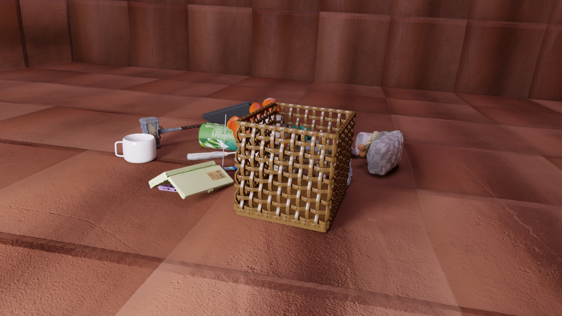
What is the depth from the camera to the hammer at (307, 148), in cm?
113.4
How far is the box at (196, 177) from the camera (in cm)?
100.9
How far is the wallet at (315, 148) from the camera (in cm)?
130.3
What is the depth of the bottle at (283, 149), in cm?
131.7
